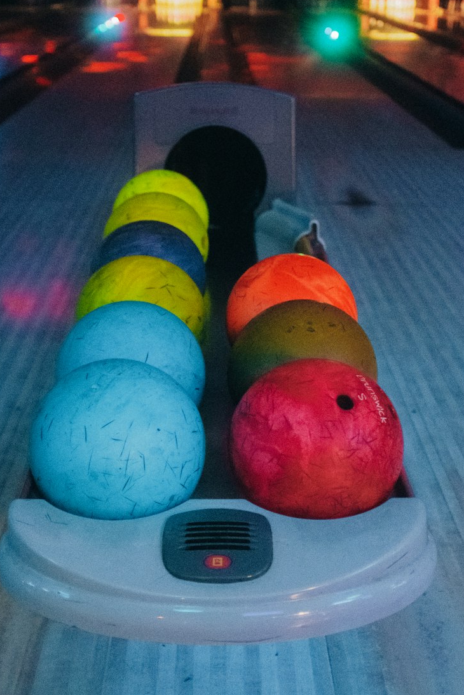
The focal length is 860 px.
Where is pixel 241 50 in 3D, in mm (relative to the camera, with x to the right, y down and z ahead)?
(94, -3044, 8737)

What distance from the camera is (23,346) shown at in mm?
2279

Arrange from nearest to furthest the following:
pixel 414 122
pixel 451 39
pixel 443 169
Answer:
1. pixel 443 169
2. pixel 414 122
3. pixel 451 39

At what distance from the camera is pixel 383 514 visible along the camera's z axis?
55.2 inches

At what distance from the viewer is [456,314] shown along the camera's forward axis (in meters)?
2.56

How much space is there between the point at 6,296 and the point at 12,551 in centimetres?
139

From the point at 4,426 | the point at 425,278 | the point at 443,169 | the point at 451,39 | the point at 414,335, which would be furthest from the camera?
the point at 451,39

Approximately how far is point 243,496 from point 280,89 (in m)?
5.53

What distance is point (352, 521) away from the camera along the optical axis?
1387mm

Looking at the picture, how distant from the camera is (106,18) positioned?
11.7 metres

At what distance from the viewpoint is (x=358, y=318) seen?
8.26 ft

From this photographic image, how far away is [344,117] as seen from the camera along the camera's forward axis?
5.63m

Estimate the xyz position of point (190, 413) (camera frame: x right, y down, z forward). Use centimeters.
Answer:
(-7, 11, 145)

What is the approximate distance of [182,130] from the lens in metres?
2.80

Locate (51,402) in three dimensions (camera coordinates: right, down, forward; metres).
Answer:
(-0.30, 0.09, 1.43)

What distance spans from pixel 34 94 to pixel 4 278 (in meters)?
4.00

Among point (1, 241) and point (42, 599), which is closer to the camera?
point (42, 599)

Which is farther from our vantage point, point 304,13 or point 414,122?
point 304,13

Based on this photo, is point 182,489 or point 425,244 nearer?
point 182,489

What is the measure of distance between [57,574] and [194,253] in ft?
3.39

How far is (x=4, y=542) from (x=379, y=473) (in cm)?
63

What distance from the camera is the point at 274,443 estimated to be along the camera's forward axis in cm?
140

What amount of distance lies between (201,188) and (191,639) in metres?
2.04
